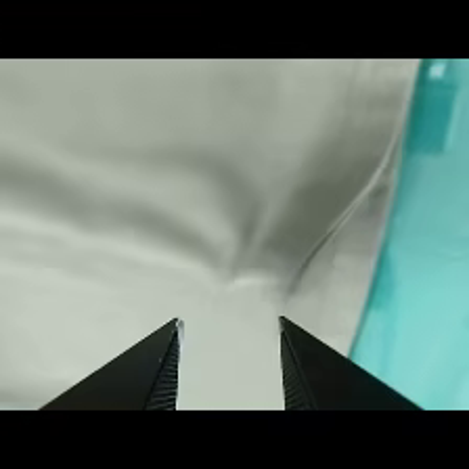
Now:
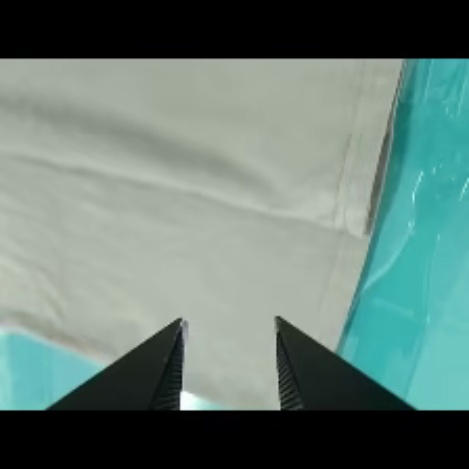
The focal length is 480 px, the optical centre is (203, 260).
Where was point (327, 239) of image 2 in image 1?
[309, 296]
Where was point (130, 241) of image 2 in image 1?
[61, 300]
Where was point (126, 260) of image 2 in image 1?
[59, 320]
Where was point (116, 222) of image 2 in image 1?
[39, 279]
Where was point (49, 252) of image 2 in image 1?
out of view
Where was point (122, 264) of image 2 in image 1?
[55, 324]
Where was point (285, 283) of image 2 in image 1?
[259, 342]
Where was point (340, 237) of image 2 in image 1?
[325, 294]
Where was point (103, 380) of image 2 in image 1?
on the gripper
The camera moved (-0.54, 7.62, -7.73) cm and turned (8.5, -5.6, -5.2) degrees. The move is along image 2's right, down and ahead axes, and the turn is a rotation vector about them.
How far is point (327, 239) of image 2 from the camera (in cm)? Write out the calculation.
Same point in image 1: (309, 296)
Lens distortion: small
Without the rotation = (309, 296) rotated by (-8.5, 5.6, 5.2) degrees = (355, 383)
Disparity in y = 383 - 239 = 144 px
Pixels from centre = 383 - 260 = 123 px
Depth = (focal length * move down - pixels from centre * move ahead) / disparity = (480 * 7.62 - 123 * (-7.73)) / 144 = (3657.6 - (-950.79)) / 144 = 4608.39 / 144 = 32.0 cm
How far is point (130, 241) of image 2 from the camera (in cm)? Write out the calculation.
Same point in image 1: (61, 300)
Lens distortion: small
Without the rotation = (61, 300) rotated by (-8.5, 5.6, 5.2) degrees = (102, 360)
Disparity in y = 360 - 241 = 119 px
Pixels from centre = 360 - 260 = 100 px
Depth = (focal length * move down - pixels from centre * move ahead) / disparity = (480 * 7.62 - 100 * (-7.73)) / 119 = (3657.6 - (-773)) / 119 = 4430.6 / 119 = 37.2 cm
